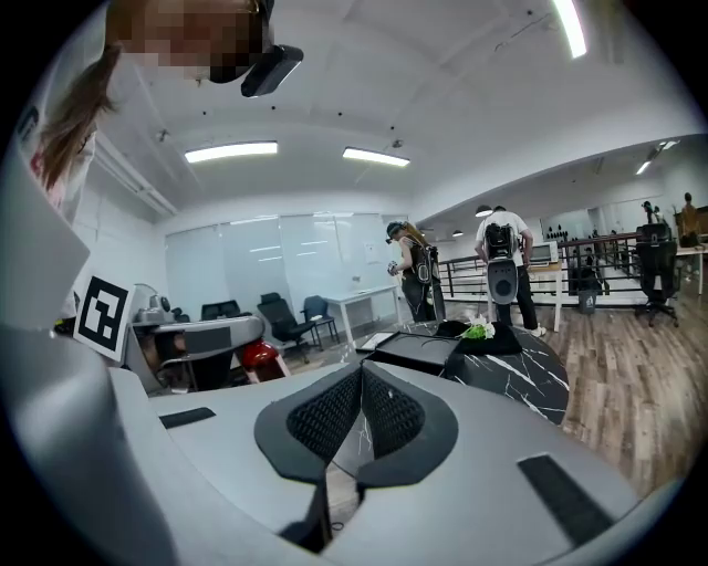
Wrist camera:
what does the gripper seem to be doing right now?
It seems to be held over a dark marble-look table, with nothing clearly gripped yet.
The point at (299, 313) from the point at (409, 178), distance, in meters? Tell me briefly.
Close to 4.47 meters.
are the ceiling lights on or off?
on
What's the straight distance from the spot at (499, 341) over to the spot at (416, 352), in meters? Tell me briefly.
0.32 meters
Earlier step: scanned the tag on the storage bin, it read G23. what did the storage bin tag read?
G23
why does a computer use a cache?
It keeps often-used data in faster storage so it can be fetched more quickly.
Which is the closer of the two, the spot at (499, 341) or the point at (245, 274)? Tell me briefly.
The spot at (499, 341) is closest.
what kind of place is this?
an open office or lab space
